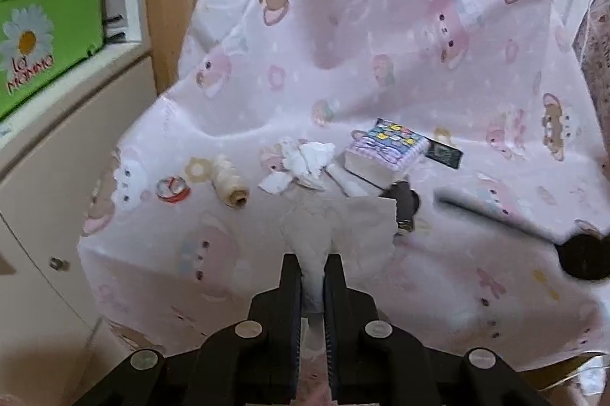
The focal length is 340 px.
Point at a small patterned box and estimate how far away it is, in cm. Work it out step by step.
Location: (381, 155)
Edge pixels: (365, 134), (406, 172)
Size in pixels = √((406 - 365)² + (172 - 134)²) = 56 px
Physical size ≈ 5.1 cm
Distance from the camera = focal length × physical size / size in pixels = 340 × 5.1 / 56 = 31.0 cm
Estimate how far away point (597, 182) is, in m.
0.325
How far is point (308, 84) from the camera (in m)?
0.352
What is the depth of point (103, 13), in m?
0.530
